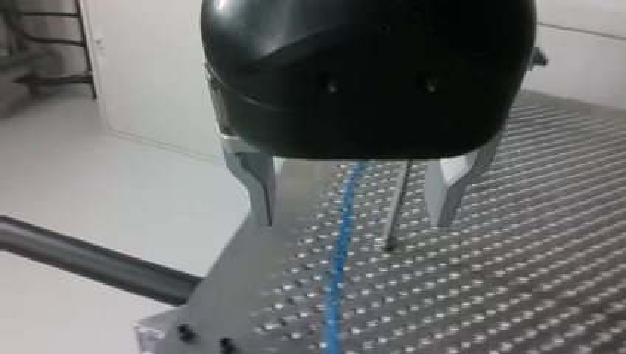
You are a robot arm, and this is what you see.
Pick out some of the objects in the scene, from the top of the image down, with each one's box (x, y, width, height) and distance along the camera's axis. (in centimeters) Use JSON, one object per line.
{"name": "white cabinet", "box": [84, 0, 137, 159], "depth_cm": 153.4}
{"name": "white cabinet", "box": [524, 0, 102, 109], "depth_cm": 111.8}
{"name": "black pipe", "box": [74, 0, 23, 100], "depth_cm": 183.1}
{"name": "black pipe", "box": [4, 15, 82, 34], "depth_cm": 175.9}
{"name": "black pipe", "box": [15, 74, 78, 12], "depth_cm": 190.3}
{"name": "thin gray metal rod", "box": [382, 161, 30, 90], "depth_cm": 41.0}
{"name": "black pipe", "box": [0, 217, 201, 88], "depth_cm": 38.7}

